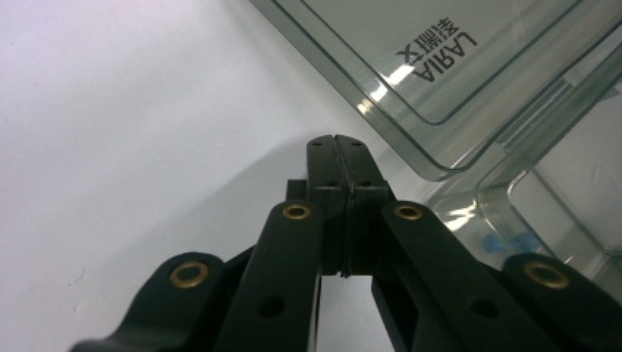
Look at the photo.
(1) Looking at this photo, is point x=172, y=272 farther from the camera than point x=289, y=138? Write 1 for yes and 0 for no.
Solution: 0
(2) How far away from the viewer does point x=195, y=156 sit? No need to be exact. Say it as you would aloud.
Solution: one hundred four millimetres
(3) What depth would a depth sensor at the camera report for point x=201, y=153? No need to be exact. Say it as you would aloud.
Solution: one hundred five millimetres
